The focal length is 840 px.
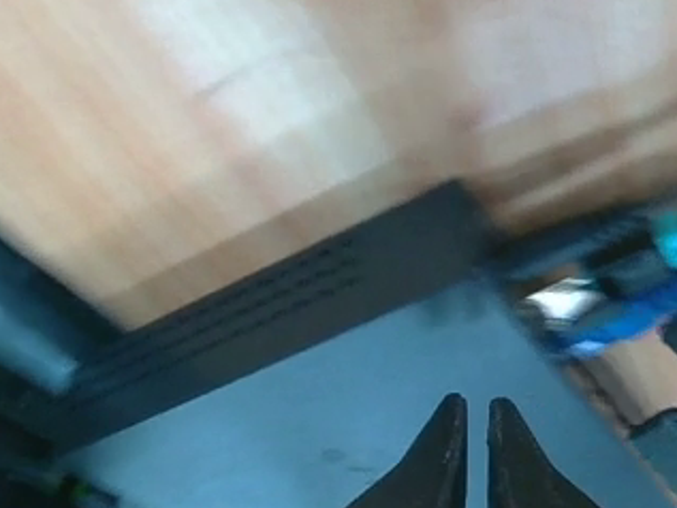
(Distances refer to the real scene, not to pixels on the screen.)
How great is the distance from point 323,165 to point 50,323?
75 mm

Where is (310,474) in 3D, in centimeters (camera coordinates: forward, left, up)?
(19.4, 0.6, -5.1)

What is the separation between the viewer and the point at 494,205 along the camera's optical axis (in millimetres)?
162

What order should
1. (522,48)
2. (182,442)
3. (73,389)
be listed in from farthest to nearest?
1. (73,389)
2. (182,442)
3. (522,48)

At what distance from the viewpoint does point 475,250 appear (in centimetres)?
14.8

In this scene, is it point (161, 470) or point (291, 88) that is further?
point (161, 470)

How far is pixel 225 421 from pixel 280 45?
78 mm

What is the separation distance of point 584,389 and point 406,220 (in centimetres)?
5.5

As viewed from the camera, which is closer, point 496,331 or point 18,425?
point 496,331

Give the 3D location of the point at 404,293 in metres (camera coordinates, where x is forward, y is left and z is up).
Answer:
(0.149, -0.012, -0.007)

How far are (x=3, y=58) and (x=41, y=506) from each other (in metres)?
0.10

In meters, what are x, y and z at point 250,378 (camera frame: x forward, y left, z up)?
(0.163, 0.016, -0.024)

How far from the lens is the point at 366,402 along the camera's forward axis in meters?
0.17

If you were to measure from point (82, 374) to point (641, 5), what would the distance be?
0.464 ft

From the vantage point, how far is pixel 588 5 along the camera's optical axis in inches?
5.11

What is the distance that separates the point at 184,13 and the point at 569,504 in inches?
3.58

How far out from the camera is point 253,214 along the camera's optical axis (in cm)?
16.4

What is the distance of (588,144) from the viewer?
5.92 inches

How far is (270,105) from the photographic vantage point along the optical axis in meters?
0.14

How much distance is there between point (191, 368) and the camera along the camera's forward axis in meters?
0.17

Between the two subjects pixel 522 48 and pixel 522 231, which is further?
pixel 522 231

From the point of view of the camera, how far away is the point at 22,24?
0.14 m

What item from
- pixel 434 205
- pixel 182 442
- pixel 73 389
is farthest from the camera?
pixel 73 389
